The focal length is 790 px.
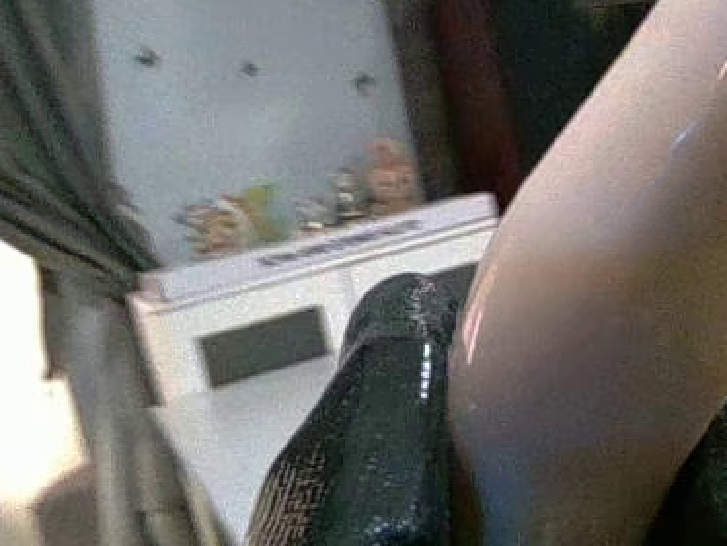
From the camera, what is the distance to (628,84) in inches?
2.31

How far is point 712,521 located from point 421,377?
2.5 cm

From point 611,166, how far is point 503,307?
0.045 ft

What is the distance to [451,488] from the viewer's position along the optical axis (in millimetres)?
66

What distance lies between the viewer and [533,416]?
6.1 centimetres

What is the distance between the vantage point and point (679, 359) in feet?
0.186

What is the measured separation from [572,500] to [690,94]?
0.107 feet

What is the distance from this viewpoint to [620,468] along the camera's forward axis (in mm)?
61

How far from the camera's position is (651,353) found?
57mm

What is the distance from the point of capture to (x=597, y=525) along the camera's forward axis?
6.4 centimetres

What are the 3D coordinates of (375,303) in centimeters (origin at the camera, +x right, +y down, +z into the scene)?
(0.2, 0.3, 9.1)

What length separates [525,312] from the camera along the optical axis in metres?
0.060

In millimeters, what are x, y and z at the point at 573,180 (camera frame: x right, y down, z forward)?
(16, -7, 59)

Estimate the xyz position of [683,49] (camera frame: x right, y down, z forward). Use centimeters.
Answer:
(2.4, -1.6, 5.6)

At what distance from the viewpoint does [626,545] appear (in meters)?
0.065

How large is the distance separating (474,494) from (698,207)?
0.096 feet

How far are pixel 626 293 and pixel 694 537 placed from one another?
0.76 inches
